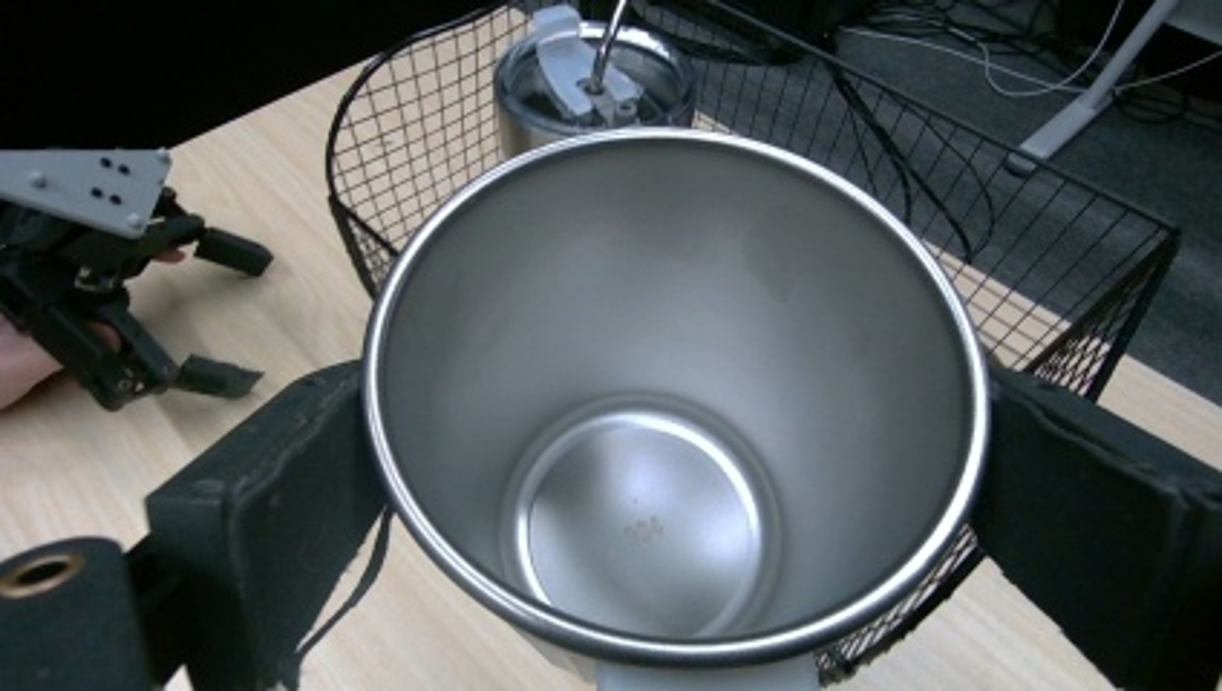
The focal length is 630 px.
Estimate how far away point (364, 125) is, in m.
0.52
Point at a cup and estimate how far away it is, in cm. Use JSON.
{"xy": [649, 433], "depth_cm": 13.6}
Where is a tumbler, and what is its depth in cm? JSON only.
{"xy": [592, 79], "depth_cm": 27.1}
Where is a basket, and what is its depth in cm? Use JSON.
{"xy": [1007, 246], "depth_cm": 139.5}
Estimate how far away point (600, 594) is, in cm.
11.5
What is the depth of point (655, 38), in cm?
28.7
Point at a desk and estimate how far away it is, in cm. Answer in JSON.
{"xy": [260, 174], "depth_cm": 47.7}
